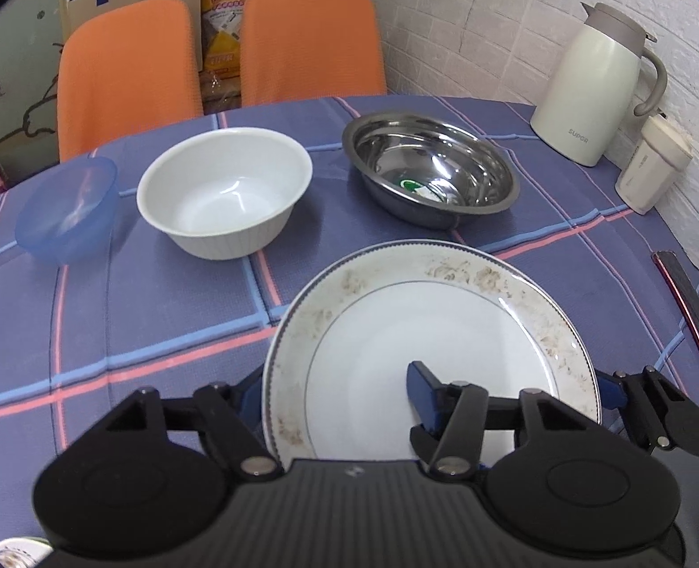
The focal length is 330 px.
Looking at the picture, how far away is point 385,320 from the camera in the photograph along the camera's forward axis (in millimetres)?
170

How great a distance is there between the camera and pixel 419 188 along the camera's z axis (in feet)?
0.897

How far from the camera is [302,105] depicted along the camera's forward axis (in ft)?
1.158

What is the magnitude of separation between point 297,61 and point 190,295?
0.718 meters

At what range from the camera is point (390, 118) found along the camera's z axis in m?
0.268

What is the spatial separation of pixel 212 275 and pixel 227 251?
0.023 m

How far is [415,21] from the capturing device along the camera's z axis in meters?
0.729

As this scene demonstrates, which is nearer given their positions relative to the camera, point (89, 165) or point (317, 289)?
point (317, 289)

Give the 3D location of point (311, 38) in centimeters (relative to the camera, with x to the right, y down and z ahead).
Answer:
(-9.6, -59.5, 63.9)

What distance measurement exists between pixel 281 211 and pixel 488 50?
0.721 metres

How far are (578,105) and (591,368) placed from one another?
400 mm

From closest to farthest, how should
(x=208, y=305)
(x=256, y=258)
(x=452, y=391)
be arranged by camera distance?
(x=452, y=391) → (x=208, y=305) → (x=256, y=258)

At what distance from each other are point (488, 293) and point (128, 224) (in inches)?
10.43

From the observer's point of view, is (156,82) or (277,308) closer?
(277,308)

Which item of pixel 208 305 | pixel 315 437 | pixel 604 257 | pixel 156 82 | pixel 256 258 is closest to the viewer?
pixel 315 437

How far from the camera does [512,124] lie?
0.420 metres

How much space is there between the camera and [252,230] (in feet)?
0.574

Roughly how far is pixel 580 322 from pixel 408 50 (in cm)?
95.2

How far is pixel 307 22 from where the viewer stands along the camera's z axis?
0.611 metres

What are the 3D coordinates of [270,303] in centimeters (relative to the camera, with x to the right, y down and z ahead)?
(-4.8, 1.2, 19.7)

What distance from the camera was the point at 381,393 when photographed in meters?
0.154

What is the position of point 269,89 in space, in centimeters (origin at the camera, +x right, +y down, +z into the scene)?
(-19.2, -46.2, 67.4)
